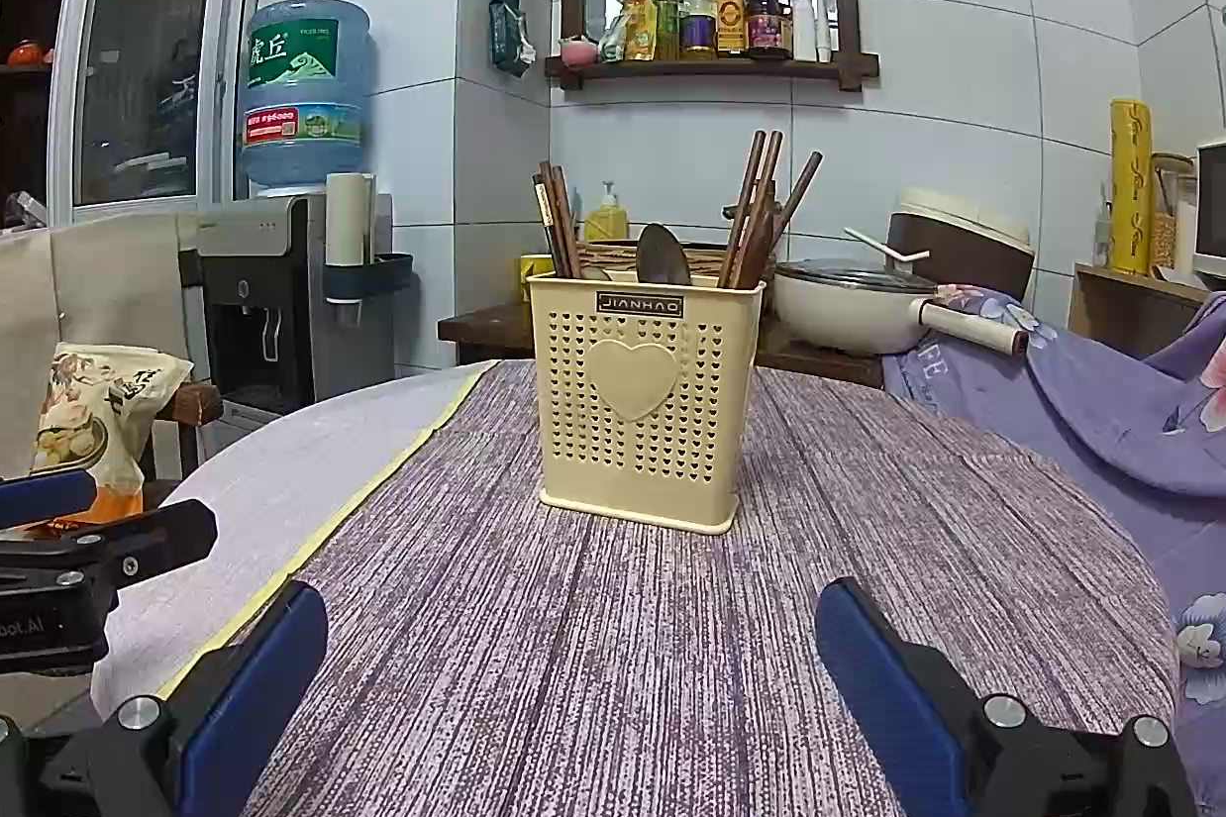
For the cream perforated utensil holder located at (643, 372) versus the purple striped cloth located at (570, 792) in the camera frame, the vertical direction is up.
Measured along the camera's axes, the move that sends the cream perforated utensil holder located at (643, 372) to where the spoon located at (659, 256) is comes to 16 mm to the right, 80 mm up and 33 mm forward.
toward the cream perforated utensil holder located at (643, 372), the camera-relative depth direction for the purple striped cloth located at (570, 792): farther
